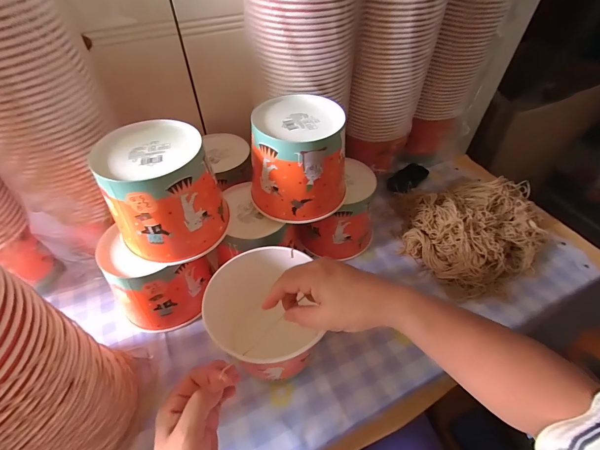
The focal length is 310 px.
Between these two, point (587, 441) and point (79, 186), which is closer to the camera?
point (587, 441)

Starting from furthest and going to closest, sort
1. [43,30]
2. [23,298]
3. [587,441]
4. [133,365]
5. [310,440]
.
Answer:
1. [133,365]
2. [310,440]
3. [43,30]
4. [23,298]
5. [587,441]

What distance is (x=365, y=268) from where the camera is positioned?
59.0cm

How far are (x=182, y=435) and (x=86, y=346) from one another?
170 mm

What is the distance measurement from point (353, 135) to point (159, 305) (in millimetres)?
475

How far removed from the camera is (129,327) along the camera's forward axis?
51.1 cm

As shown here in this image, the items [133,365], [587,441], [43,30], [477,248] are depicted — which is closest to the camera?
[587,441]

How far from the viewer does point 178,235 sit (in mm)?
400

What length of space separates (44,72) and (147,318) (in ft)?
1.135

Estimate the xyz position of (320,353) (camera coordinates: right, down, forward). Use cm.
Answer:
(3.2, 19.7, 47.7)

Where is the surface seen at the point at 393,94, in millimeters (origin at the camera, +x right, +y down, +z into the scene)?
(170, -236, 559)

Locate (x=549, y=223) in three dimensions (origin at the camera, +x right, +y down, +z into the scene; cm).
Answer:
(53.0, -0.4, 65.7)

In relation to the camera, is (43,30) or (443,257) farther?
(443,257)

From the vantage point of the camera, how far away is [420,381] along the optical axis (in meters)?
0.452

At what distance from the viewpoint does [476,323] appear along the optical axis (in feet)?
0.967

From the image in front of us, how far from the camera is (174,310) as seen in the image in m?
0.496

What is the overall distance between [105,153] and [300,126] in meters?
0.254

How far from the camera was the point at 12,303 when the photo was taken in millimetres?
257

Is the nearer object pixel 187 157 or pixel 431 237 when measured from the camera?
pixel 187 157

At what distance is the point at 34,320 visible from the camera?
27.7 centimetres

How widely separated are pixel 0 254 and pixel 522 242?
0.852 m

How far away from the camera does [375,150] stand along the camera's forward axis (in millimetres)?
664

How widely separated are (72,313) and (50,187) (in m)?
0.222
